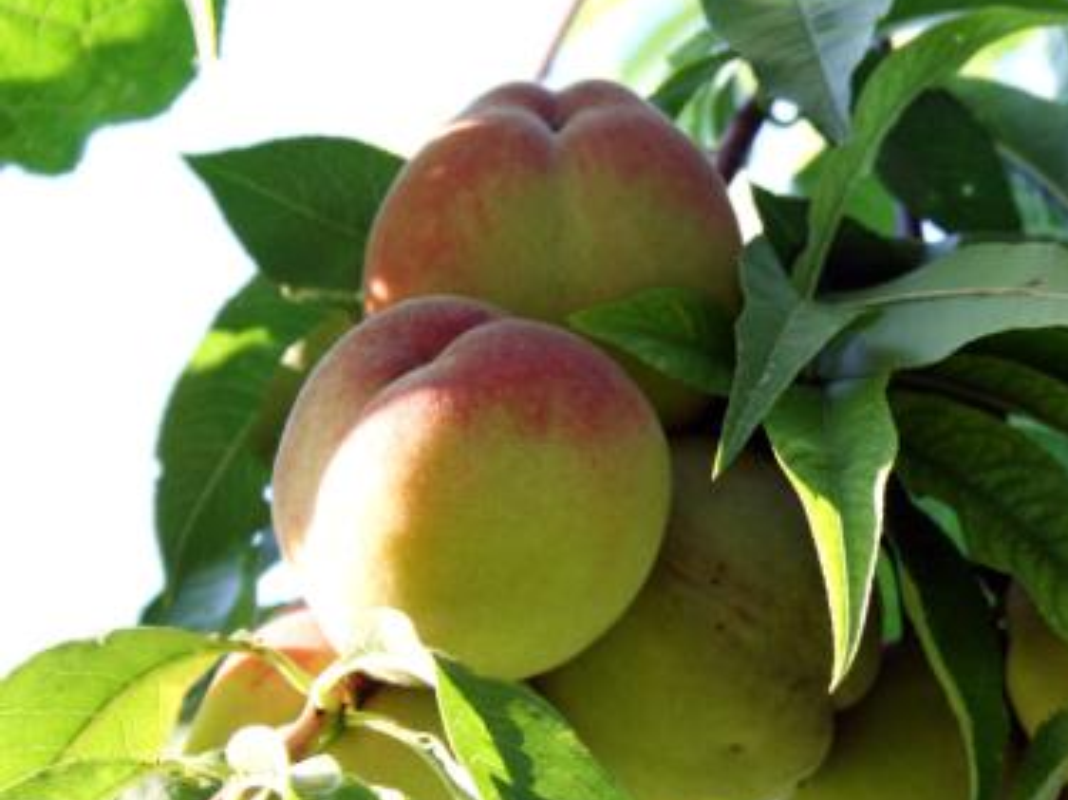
### Depth of the ripe peach near (471,485) from the viewer?
Options: 1250 millimetres | 667 millimetres
667 millimetres

### Is distance camera to the large green leaf near (1052,548) smaller than 380 millimetres?
Options: No | Yes
No

### Judging by depth only, is the spot at (220,394) nearer to the viewer than the spot at (531,647)?
Options: Yes | No
No

### The spot at (639,448) is how far from the ripe peach near (471,485)?
Options: 33 millimetres | 54 millimetres | 20 millimetres
33 millimetres

### Depth to the spot at (639,448), please.
Options: 457 millimetres | 1026 millimetres | 685 millimetres | 305 millimetres
685 millimetres

### How far does the spot at (571,240) lie from the point of view of this shot?
Options: 732 millimetres | 276 millimetres | 449 millimetres
732 millimetres

### I want to know how far the large green leaf near (1052,548) is from the spot at (571,240).
Options: 45 millimetres | 70 millimetres | 108 millimetres
108 millimetres

